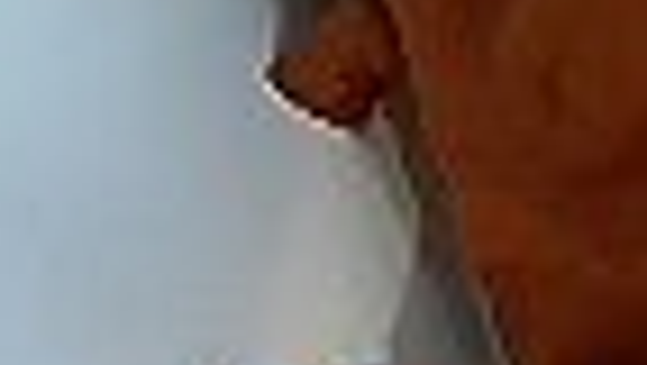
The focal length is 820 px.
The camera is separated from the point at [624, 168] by 34.7 cm.
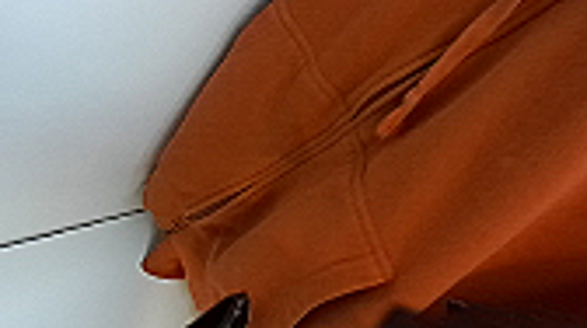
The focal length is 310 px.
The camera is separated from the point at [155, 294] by 44.0 cm.
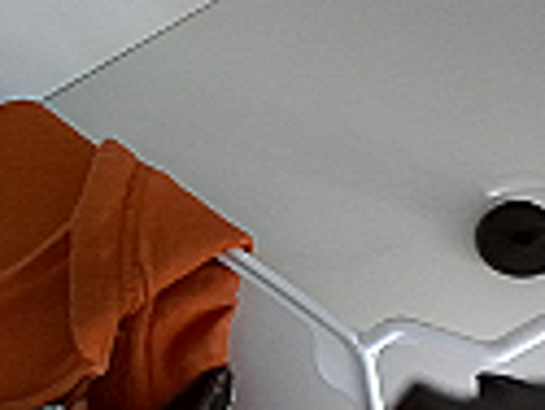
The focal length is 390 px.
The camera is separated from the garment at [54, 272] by 18.5 cm.
